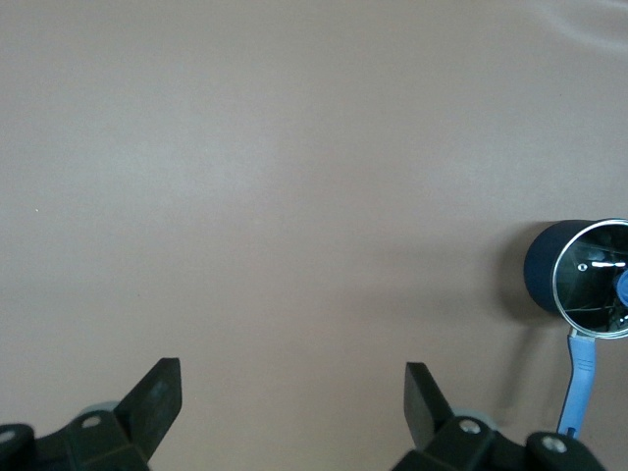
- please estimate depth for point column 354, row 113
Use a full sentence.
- The range from the camera to point column 354, row 113 is 59.1 cm.
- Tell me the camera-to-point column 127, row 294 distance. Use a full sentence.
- Point column 127, row 294 has a depth from the camera of 60.9 cm.
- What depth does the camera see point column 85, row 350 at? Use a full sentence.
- The camera sees point column 85, row 350 at a depth of 61.6 cm.
